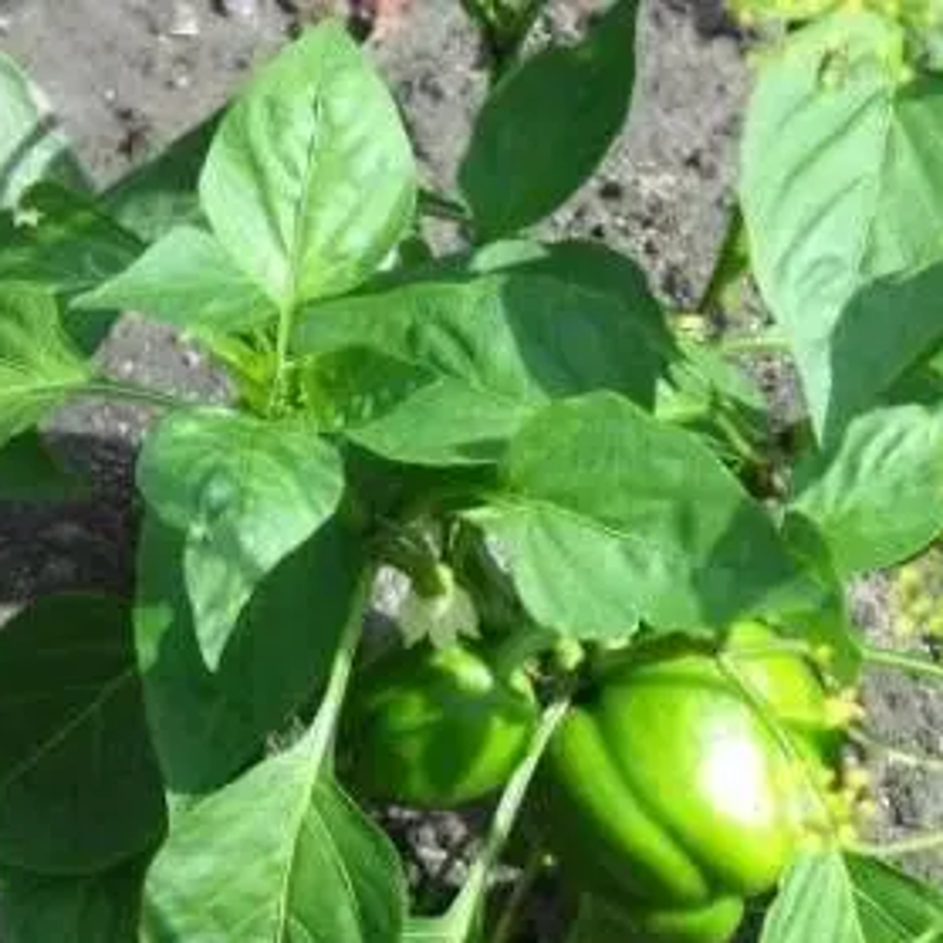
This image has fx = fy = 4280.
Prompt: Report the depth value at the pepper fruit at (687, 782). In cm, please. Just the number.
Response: 112.3

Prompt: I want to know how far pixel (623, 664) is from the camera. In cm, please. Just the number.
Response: 115.7

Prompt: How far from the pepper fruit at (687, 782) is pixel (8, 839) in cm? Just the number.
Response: 19.5

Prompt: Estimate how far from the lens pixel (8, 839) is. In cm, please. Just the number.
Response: 118.2

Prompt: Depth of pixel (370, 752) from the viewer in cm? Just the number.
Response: 117.1

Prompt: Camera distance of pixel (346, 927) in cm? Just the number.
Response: 112.0

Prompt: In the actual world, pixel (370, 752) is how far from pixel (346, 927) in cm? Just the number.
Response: 6.9

